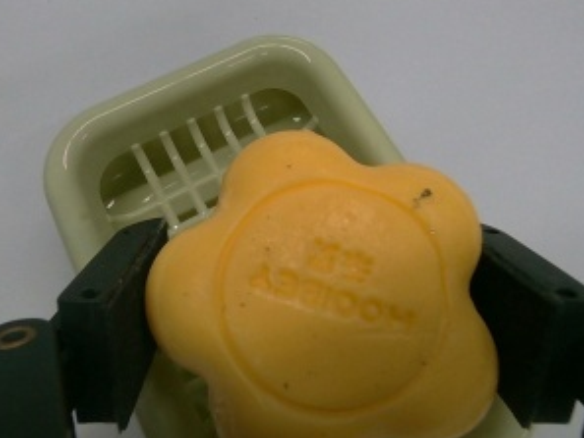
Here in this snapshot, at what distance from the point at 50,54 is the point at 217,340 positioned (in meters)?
0.138

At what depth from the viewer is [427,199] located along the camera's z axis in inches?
2.84

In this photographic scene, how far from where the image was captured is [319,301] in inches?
2.51

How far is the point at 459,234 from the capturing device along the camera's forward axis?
0.073 meters

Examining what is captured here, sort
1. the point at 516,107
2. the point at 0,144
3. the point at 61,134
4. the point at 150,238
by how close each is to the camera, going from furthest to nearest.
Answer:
1. the point at 516,107
2. the point at 0,144
3. the point at 61,134
4. the point at 150,238

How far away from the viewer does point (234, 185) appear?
0.240ft

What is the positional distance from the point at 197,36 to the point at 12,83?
0.068m

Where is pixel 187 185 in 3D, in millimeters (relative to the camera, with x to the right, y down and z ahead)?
(-30, -10, 122)

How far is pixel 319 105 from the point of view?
0.122m

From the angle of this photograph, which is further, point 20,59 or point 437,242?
point 20,59

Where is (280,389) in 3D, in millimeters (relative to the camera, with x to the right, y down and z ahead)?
(-2, 26, 63)

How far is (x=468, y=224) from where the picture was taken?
7.5cm

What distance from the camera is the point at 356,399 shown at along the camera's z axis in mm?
65

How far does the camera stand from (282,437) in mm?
64

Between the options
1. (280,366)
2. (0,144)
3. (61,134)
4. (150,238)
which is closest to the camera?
(280,366)

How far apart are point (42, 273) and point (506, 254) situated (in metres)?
0.125

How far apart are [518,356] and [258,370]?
0.045m

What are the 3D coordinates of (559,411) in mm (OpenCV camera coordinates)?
(44, 32, 73)

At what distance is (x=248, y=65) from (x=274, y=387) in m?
0.089

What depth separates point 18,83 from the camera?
0.470 ft

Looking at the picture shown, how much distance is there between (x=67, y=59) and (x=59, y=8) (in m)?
0.023

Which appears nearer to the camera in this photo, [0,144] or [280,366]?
[280,366]

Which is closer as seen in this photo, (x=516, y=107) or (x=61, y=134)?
(x=61, y=134)
